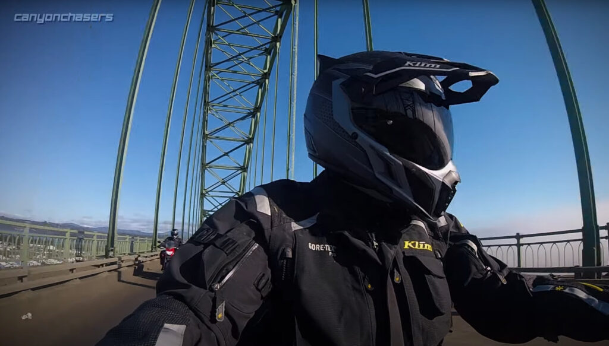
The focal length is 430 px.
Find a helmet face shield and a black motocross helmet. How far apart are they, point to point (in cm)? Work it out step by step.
Helmet face shield: at (411, 130), depth ≈ 83.6 cm
Black motocross helmet: at (390, 124), depth ≈ 84.1 cm
Gap in the image plane ≈ 4.2 cm
Depth gap = 84.1 − 83.6 = 0.5 cm
Total distance = √(gap in the image plane² + depth gap²) = √(4.2² + 0.5²) = 4.2 cm
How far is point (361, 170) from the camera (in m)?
0.840
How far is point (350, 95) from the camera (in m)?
0.884
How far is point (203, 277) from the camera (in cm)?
65.0
